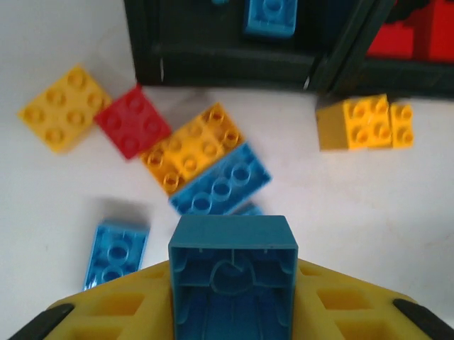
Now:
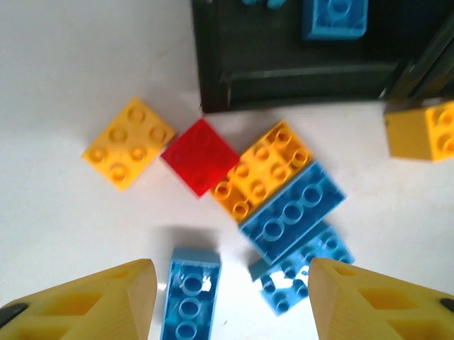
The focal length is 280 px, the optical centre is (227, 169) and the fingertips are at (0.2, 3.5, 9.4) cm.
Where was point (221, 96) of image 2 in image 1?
[155, 67]
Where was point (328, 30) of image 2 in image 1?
[262, 26]
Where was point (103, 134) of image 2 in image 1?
[41, 95]
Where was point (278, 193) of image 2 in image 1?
[208, 169]
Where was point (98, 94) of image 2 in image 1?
[44, 60]
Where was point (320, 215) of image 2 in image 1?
[247, 194]
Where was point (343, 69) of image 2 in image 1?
[268, 56]
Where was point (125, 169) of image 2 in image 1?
[60, 132]
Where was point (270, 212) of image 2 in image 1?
[200, 187]
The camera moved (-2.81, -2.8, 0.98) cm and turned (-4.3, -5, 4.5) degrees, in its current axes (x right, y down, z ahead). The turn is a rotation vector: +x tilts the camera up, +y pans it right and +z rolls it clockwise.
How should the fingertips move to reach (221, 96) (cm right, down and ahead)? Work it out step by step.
In image 1: (155, 67)
Lens distortion: small
With the camera's turn undone = (155, 67) rotated by (4.3, 5, -4.5) degrees = (170, 50)
Parallax in x = 170 − 221 = -51 px
Pixels from centre = 170 − 227 = -57 px
Depth = (focal length × move right − pixels from centre × move ahead) ÷ parallax = (280 × (-2.81) − (-57) × 0.98) ÷ (-51) = (-786.8 − (-55.86)) ÷ (-51) = -730.94 ÷ (-51) = 14.3 cm
Right of the camera = (x − centre x) × depth ÷ focal length = (221 − 227) × 14.3 ÷ 280 = -0.3 cm
Down from the camera = (y − centre y) × depth ÷ focal length = (96 − 169) × 14.3 ÷ 280 = -3.7 cm
Offset = (right, down, depth) − fingertips = (-0.3, -3.7, 14.3) − (0.2, 3.5, 9.4) = (-0.5, -7.2, 4.9) cm
If I closed now, would that point be between the fingertips? no
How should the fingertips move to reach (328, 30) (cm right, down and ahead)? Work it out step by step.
In image 1: (262, 26)
Lens distortion: small
With the camera's turn undone = (262, 26) rotated by (4.3, 5, -4.5) degrees = (276, -7)
Parallax in x = 276 − 328 = -52 px
Pixels from centre = 276 − 227 = 49 px
Depth = (focal length × move right − pixels from centre × move ahead) ÷ parallax = (280 × (-2.81) − 49 × 0.98) ÷ (-52) = (-786.8 − 48.02) ÷ (-52) = -834.82 ÷ (-52) = 16.1 cm
Right of the camera = (x − centre x) × depth ÷ focal length = (328 − 227) × 16.1 ÷ 280 = 5.8 cm
Down from the camera = (y − centre y) × depth ÷ focal length = (30 − 169) × 16.1 ÷ 280 = -8.0 cm
Offset = (right, down, depth) − fingertips = (5.8, -8.0, 16.1) − (0.2, 3.5, 9.4) = (5.6, -11.5, 6.7) cm
If I closed now, would that point be between the fingertips? no
